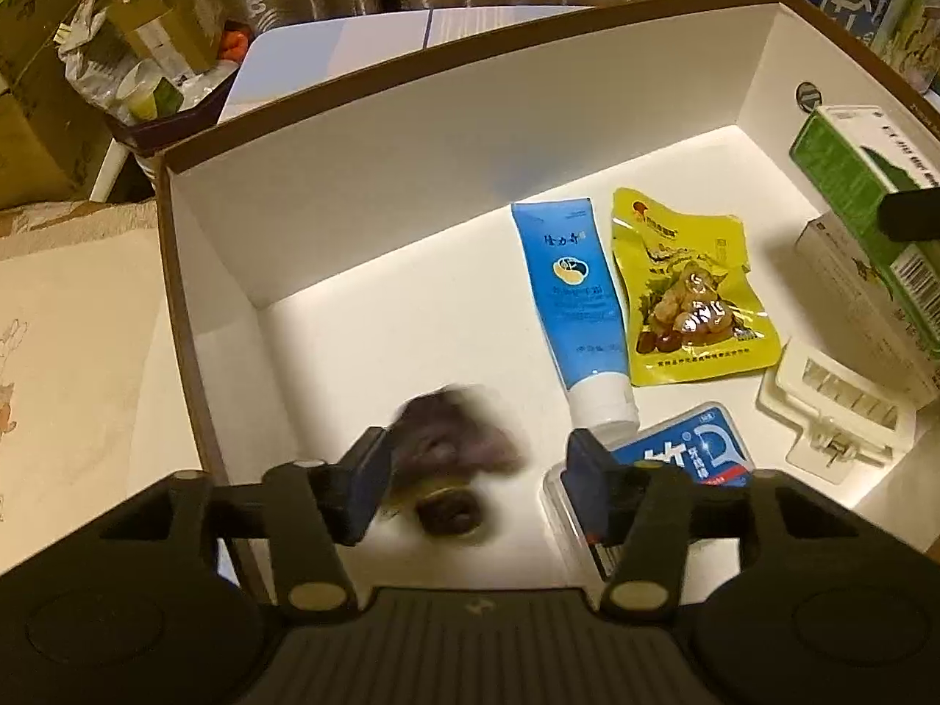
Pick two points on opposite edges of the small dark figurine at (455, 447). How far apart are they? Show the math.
Real size ≈ 5.3 cm
Opposite edges: (412, 506), (481, 412)
Apparent size = √((481 - 412)² + (506 - 412)²) = 117 px
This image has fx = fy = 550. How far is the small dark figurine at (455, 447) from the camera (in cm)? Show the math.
Distance from the camera = focal length × real size / apparent size = 550 × 5.3 / 117 = 24.9 cm
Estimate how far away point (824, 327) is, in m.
0.265
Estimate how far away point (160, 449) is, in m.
0.239
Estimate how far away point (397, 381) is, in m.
0.257
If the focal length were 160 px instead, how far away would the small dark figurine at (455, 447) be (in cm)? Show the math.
Distance from the camera = focal length × real size / apparent size = 160 × 5.3 / 117 = 7.2 cm
